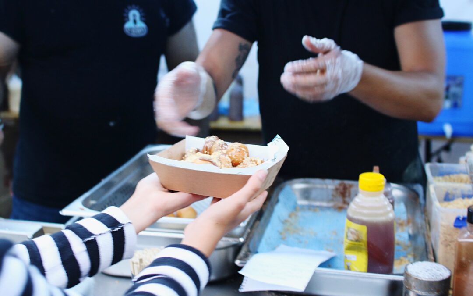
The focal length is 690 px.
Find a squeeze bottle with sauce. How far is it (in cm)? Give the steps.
Location: (370, 228)
Endpoints: (368, 272), (371, 172)
Size in the image = √((371 - 368)² + (272 - 172)²) = 100 px
True size ≈ 17.9 cm
Distance = focal length · true size / size in the image = 690 · 17.9 / 100 = 123.5 cm
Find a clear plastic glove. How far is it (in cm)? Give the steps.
Location: (322, 71)
Endpoints: (281, 83), (362, 61)
Size in the image = √((362 - 281)² + (83 - 61)²) = 84 px
True size ≈ 16.5 cm
Distance = focal length · true size / size in the image = 690 · 16.5 / 84 = 135.5 cm
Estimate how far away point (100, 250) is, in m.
1.115
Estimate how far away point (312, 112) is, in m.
1.681
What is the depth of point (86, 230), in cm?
112.2
